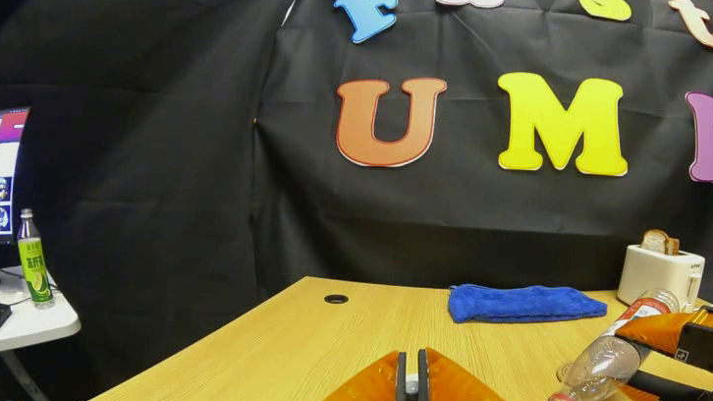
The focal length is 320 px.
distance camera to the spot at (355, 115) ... 0.835 m
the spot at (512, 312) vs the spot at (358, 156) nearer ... The spot at (512, 312)
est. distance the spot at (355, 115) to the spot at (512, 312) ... 0.676 m
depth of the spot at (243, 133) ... 0.813 m
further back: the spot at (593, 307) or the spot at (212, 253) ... The spot at (212, 253)
